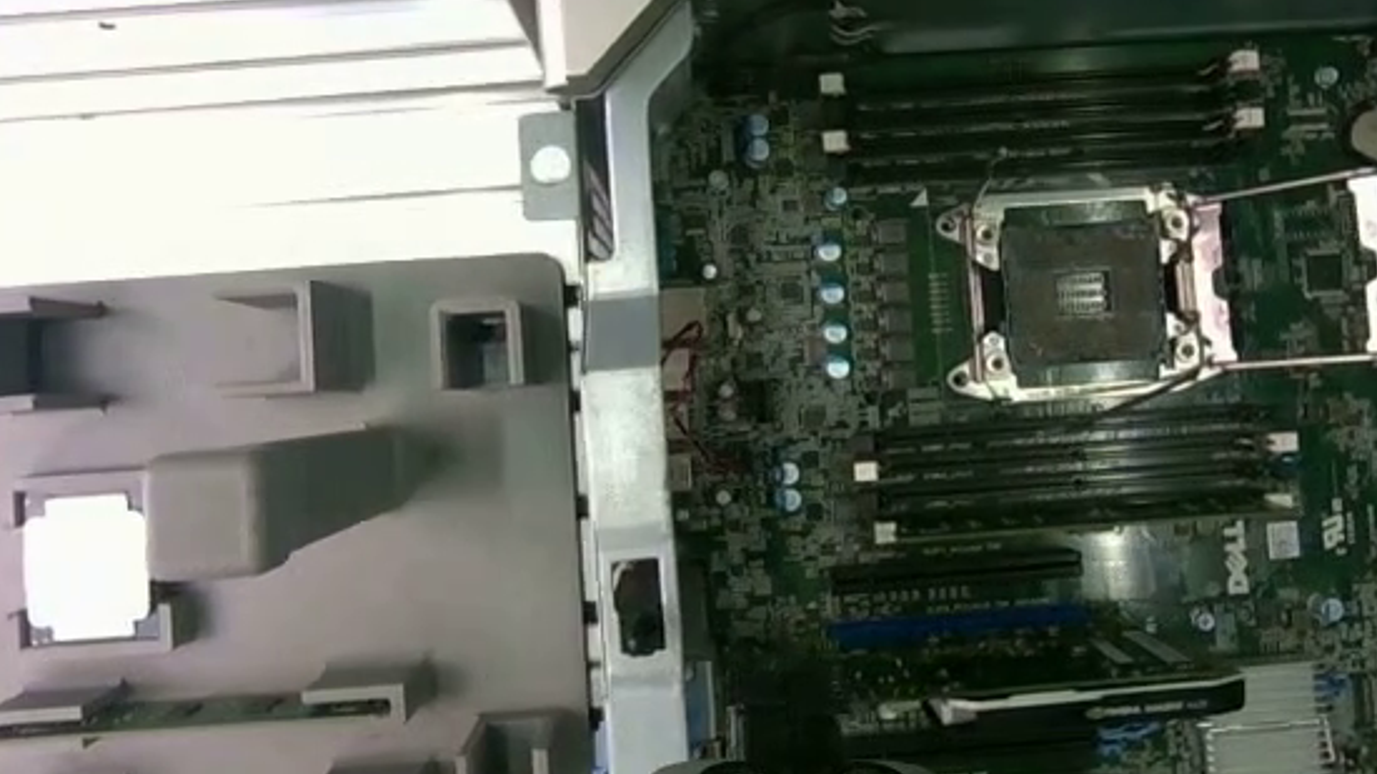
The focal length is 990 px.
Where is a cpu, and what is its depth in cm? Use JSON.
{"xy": [91, 559], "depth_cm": 34.7}
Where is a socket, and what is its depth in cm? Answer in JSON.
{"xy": [1082, 291], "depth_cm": 35.8}
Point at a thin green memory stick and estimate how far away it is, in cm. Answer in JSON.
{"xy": [204, 710], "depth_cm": 35.2}
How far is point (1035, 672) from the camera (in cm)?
30.0
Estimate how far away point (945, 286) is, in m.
0.359
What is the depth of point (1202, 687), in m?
0.287
